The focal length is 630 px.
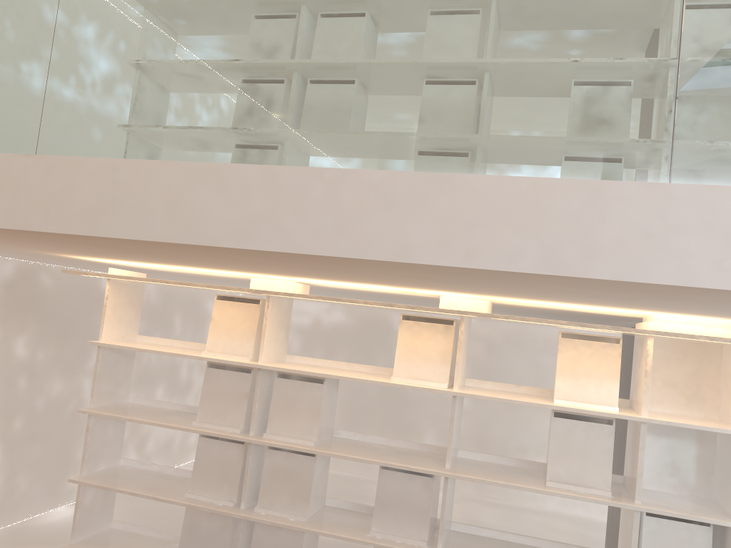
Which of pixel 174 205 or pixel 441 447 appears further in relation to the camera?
pixel 441 447

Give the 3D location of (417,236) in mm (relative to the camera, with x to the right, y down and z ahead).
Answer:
(125, -89, 1510)

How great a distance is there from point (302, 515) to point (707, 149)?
219 cm

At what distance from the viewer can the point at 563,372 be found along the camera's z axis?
2.60 metres

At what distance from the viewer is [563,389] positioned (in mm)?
2584

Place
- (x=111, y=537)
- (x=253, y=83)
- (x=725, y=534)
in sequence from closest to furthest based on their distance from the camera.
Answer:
(x=253, y=83)
(x=725, y=534)
(x=111, y=537)

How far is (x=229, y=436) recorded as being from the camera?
282 centimetres

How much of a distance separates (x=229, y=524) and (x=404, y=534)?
32.6 inches

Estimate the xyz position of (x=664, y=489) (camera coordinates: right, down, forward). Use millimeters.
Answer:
(1261, 907, 2667)

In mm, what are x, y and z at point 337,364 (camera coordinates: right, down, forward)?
(-139, 444, 3115)

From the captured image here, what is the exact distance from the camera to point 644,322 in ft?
8.44

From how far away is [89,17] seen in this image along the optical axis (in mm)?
1965

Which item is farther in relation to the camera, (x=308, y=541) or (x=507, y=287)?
(x=308, y=541)

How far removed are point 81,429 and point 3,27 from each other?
12.2 ft

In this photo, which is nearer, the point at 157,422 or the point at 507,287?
the point at 507,287

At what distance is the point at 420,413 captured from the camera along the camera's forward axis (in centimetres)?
679

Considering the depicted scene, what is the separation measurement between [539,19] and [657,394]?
1.80 meters

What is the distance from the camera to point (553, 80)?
1572mm

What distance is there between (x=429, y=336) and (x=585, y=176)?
136 centimetres

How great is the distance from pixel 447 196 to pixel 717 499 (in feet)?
6.37

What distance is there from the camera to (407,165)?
165 cm

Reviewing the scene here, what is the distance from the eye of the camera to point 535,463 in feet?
9.29

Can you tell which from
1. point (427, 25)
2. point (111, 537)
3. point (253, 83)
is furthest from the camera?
point (111, 537)
